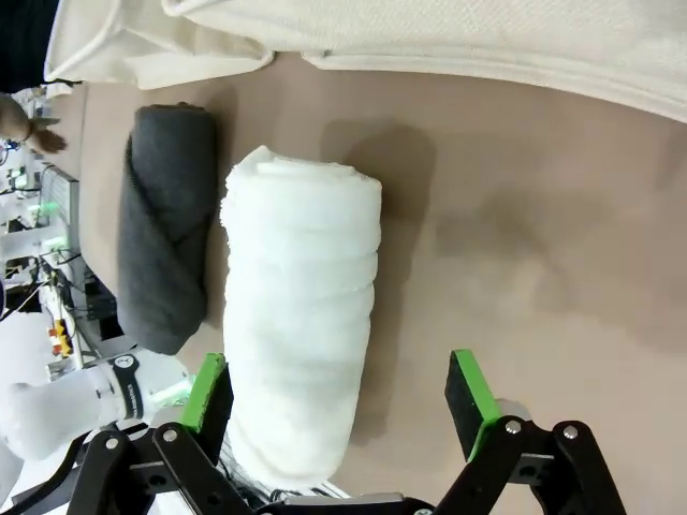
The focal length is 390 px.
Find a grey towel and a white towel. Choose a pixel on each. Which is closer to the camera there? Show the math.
Grey towel: at (166, 237), depth ≈ 29.6 cm
White towel: at (301, 322), depth ≈ 19.4 cm
Depths: 19.4 < 29.6
Answer: white towel
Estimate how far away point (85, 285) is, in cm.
140.4
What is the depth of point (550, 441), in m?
0.09
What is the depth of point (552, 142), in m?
0.16
